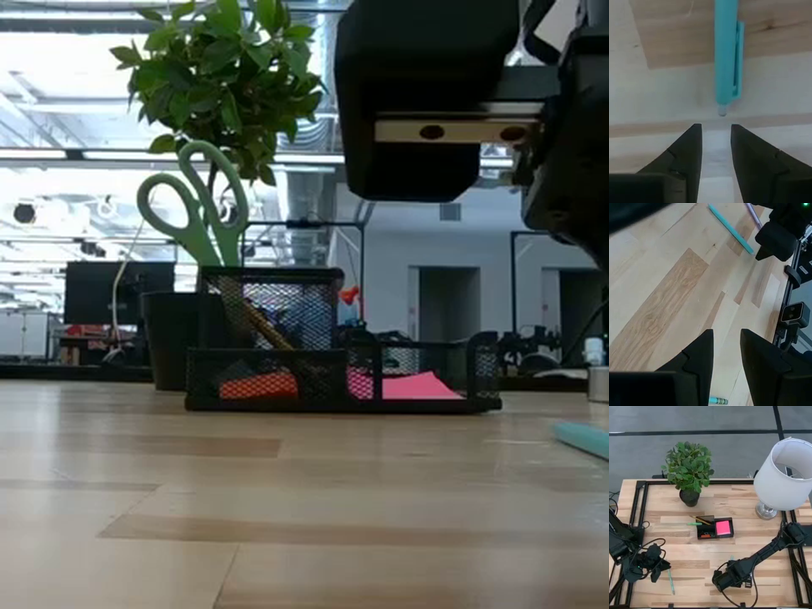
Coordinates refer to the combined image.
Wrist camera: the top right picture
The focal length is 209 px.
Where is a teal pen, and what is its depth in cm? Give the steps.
Location: (726, 40)
Edge pixels: (714, 47), (743, 47)
Span in pixels = 743 - 714 = 29 px
Real span: about 1.3 cm
Distance from the camera = focal length * real span / span in pixels = 209 * 1.3 / 29 = 9.4 cm
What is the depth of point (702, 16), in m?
0.091
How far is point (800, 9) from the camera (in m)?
0.087
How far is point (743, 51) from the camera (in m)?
0.098
